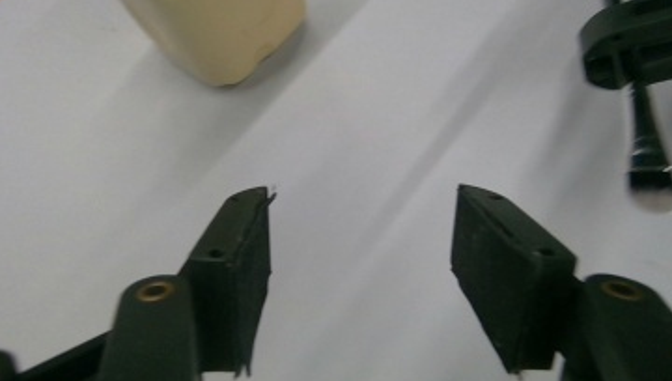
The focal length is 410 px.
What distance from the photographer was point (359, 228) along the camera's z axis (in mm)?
206

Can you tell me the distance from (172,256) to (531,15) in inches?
9.70

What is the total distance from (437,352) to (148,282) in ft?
0.49

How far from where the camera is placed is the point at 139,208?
22.0 centimetres

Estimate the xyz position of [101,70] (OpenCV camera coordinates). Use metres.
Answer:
(-0.152, -0.078, 0.257)

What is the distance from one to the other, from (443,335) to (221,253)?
0.467ft

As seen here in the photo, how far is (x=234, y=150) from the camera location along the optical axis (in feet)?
0.75

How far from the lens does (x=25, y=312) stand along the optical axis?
0.20 m

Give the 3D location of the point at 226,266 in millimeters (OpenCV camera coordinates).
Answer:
(-19, 13, 71)

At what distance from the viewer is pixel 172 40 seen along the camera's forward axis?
0.684 feet

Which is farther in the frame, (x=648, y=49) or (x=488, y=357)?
(x=488, y=357)

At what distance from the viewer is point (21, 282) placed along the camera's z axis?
0.21m

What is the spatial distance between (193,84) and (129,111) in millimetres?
42

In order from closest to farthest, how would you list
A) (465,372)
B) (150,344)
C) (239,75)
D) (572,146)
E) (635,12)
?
(150,344), (635,12), (465,372), (572,146), (239,75)

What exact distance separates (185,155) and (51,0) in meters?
0.18

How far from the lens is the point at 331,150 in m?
0.22

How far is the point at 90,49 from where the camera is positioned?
0.26m

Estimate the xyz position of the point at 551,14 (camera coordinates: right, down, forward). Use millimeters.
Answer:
(127, -104, 243)

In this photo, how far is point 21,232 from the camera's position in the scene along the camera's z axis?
221 mm

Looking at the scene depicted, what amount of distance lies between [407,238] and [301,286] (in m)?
0.06

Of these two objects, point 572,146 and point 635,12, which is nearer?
point 635,12

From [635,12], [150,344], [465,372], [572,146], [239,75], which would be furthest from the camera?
[239,75]

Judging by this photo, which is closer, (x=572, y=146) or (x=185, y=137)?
(x=572, y=146)
